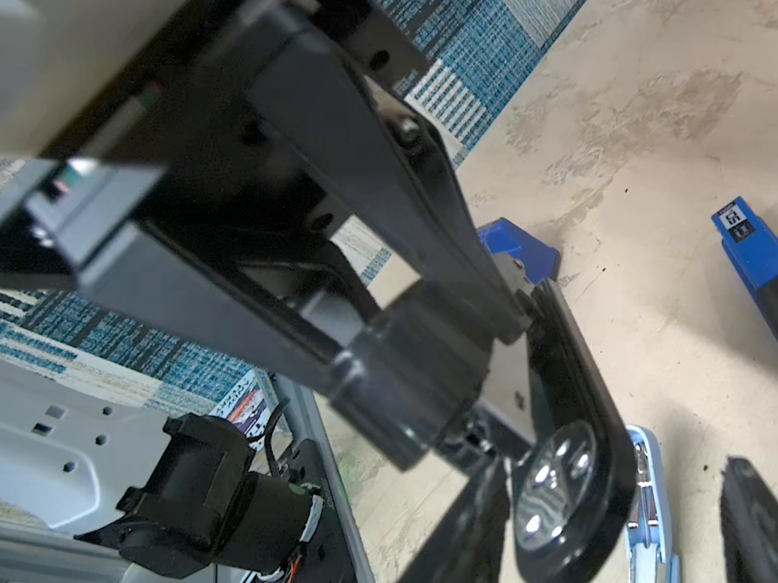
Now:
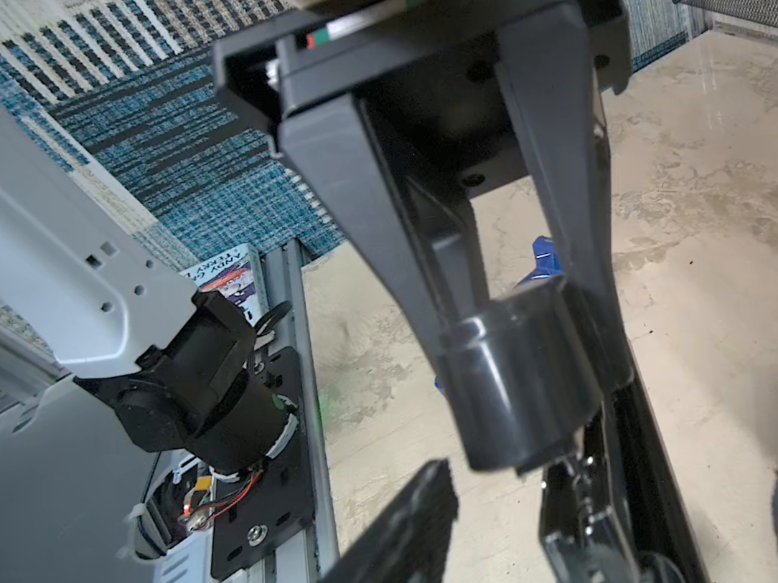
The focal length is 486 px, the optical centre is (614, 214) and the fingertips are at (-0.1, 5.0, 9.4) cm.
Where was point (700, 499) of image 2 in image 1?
[677, 395]
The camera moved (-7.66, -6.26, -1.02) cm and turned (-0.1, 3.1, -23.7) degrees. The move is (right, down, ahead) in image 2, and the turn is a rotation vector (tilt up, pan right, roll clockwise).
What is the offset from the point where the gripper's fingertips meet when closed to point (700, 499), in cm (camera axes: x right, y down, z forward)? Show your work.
Match in image 1: (677, 395)
Lens distortion: small
With the camera's turn undone = (677, 395) rotated by (0.1, -3.1, 23.7) degrees = (574, 399)
Parallax in x = 574 - 700 = -126 px
Pixels from centre = 574 - 614 = -40 px
Depth = (focal length * move right - pixels from centre * move ahead) / parallax = (486 * (-7.66) - (-40) * (-1.02)) / (-126) = (-3722.76 - 40.8) / (-126) = -3763.56 / (-126) = 29.9 cm
Right of the camera ≈ 5.3 cm
Down from the camera ≈ 16.5 cm
From the fingertips = (right, down, depth) - fingertips = (5.3, 16.5, 29.9) - (-0.1, 5.0, 9.4) = (5.4, 11.5, 20.5) cm
Between the fingers? no
